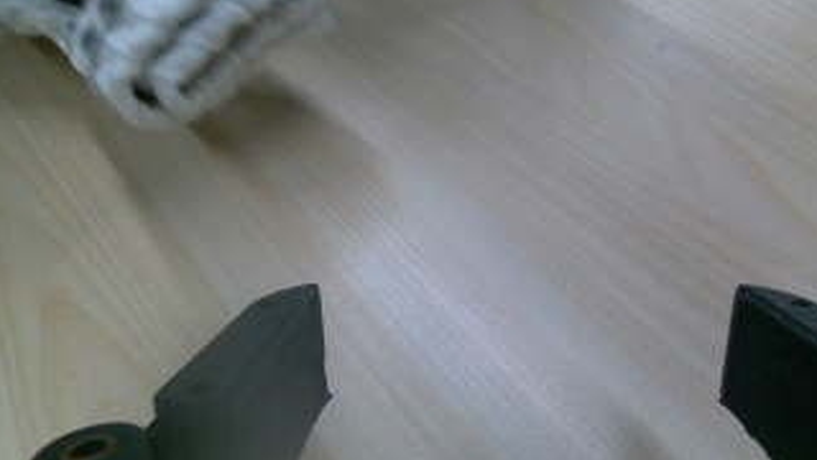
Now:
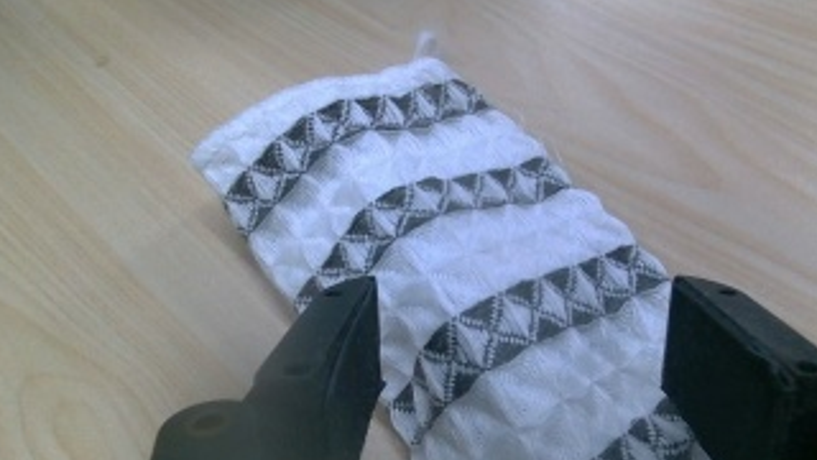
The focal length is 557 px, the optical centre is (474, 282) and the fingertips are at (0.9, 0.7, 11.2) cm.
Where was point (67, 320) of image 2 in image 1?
[150, 345]
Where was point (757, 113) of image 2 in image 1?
out of view
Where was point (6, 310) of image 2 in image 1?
[90, 323]
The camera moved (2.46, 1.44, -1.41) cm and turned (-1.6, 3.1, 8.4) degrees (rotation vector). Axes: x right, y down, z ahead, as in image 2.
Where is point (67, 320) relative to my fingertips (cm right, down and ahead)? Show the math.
Match in image 1: (150, 345)
Lens distortion: small
Without the rotation = (150, 345) rotated by (1.6, -3.1, -8.4) degrees = (122, 381)
Parallax in y = 381 − 320 = 61 px
Pixels from centre = 381 − 282 = 99 px
Depth = (focal length × move down − pixels from centre × move ahead) / parallax = (557 × 1.44 − 99 × (-1.41)) / 61 = (802.08 − (-139.59)) / 61 = 941.67 / 61 = 15.4 cm
Right of the camera ≈ -11.4 cm
Down from the camera ≈ 1.1 cm
Offset = (right, down, depth) − fingertips = (-11.4, 1.1, 15.4) − (0.9, 0.7, 11.2) = (-12.3, 0.4, 4.2) cm
Between the fingers? no
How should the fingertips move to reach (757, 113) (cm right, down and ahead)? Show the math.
Match in image 1: out of view, so can't triangulate
Depth by eye ≈ 18.0 cm
Right of the camera = (x − centre x) × depth / focal length = (757 − 474) × 18.0 / 557 = 9.1 cm
Down from the camera = (y − centre y) × depth / focal length = (113 − 282) × 18.0 / 557 = -5.5 cm
Offset = (right, down, depth) − fingertips = (9.1, -5.5, 18.0) − (0.9, 0.7, 11.2) = (8.2, -6.2, 6.8) cm
Between the fingers? no
